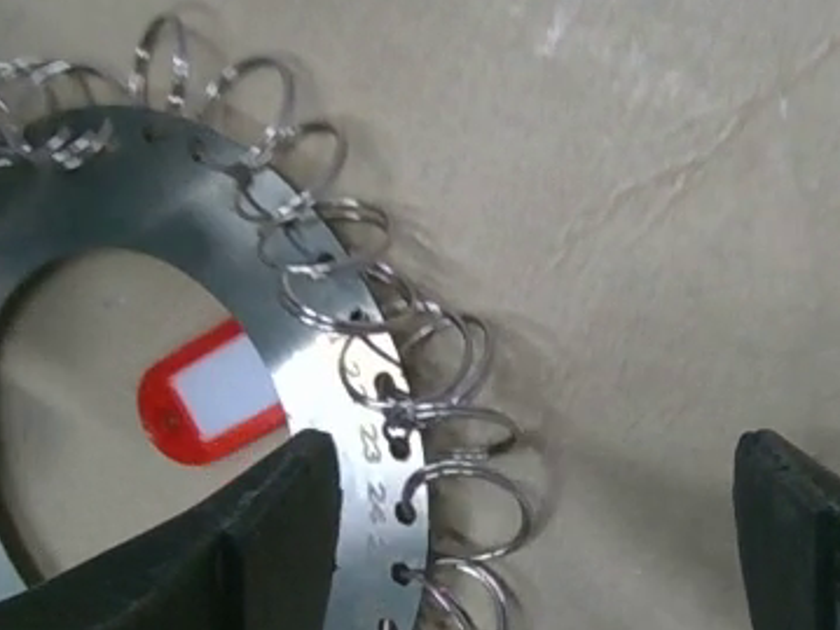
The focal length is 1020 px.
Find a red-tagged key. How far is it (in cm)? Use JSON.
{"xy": [209, 401], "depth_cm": 19.3}
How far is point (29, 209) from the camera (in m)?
0.206
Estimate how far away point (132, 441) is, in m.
0.208
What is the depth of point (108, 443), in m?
0.211
